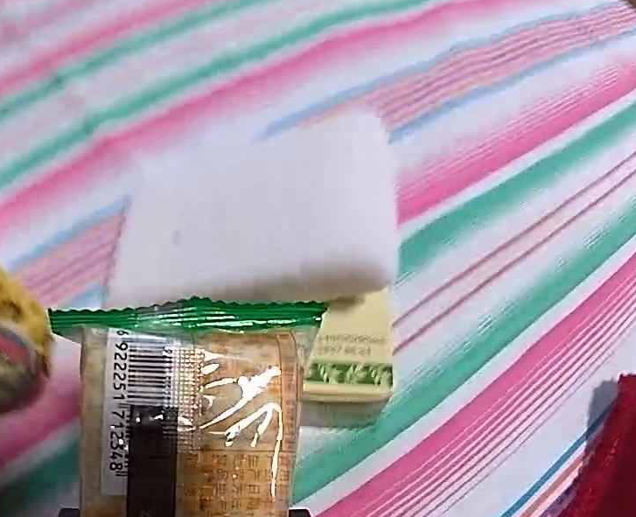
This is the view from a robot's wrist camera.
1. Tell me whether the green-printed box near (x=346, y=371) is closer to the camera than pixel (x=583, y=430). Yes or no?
Yes.
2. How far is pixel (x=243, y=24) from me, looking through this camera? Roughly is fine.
Roughly 0.27 m from the viewpoint.
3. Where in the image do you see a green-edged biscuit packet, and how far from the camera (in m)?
(x=184, y=513), 0.10 m
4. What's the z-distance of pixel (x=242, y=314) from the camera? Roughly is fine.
That's 0.12 m.
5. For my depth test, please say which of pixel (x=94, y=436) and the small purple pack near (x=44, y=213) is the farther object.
I can't find the small purple pack in this picture.
